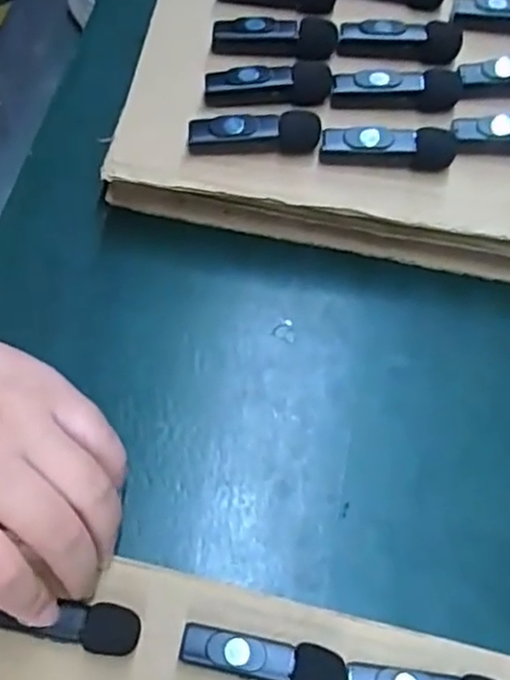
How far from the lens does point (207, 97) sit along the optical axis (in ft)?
1.132

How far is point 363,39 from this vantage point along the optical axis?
358 millimetres

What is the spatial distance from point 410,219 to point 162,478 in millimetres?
170

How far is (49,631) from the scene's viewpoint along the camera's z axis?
0.266 meters

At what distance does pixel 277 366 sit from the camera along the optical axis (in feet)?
1.113

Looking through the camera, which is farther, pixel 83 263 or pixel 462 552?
pixel 83 263

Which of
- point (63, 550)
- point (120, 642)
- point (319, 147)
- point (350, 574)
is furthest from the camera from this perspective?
point (319, 147)

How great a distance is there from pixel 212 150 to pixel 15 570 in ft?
0.695

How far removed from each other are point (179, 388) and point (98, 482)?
83 mm

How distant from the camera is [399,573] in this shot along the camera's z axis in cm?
30.2

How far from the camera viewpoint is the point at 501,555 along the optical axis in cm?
30.9

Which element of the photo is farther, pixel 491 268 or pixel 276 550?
pixel 491 268

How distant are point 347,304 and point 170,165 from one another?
116 millimetres

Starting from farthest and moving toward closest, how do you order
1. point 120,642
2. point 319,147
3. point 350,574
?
point 319,147
point 350,574
point 120,642

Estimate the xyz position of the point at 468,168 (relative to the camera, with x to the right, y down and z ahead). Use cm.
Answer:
(10.5, -8.5, 33.8)

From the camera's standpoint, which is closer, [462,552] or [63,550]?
[63,550]

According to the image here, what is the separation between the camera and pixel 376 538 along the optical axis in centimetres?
30.9

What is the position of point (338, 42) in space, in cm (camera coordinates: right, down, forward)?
(4.4, -15.8, 36.0)

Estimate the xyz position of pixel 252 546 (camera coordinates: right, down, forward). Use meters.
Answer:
(-0.001, 0.093, 0.303)

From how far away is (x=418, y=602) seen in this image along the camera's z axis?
0.296 meters

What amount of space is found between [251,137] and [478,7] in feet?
0.491

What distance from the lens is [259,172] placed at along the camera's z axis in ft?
1.093

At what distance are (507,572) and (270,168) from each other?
8.55 inches
